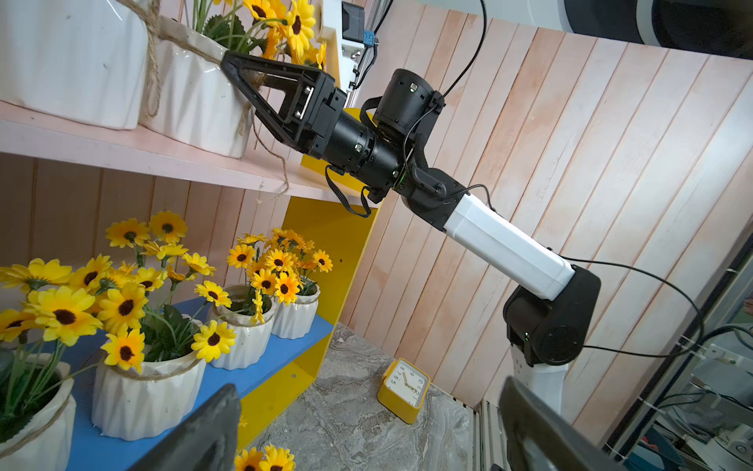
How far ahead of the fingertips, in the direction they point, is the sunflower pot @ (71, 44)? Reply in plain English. Looking down the gripper's axis, the fingertips are behind the sunflower pot @ (71, 44) by 0.095 meters.
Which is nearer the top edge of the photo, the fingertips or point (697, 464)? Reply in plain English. The fingertips are nearer the top of the photo than point (697, 464).
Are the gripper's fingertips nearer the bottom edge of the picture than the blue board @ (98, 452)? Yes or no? No.
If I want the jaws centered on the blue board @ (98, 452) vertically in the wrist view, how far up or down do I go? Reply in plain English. From the hand camera's perspective, the blue board is offset from the gripper centerline by 0.174 meters down.
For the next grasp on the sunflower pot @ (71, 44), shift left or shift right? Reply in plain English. From the hand's current position, the sunflower pot @ (71, 44) is to the left.
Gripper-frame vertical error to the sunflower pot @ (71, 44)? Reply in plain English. Aligning the fingers with the sunflower pot @ (71, 44), as seen in the wrist camera, takes a vertical move of 0.111 meters up.
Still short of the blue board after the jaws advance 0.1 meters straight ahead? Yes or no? No.
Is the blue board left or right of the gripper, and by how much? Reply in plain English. The sideways correction needed to align the end effector with the blue board is 0.242 meters to the left.
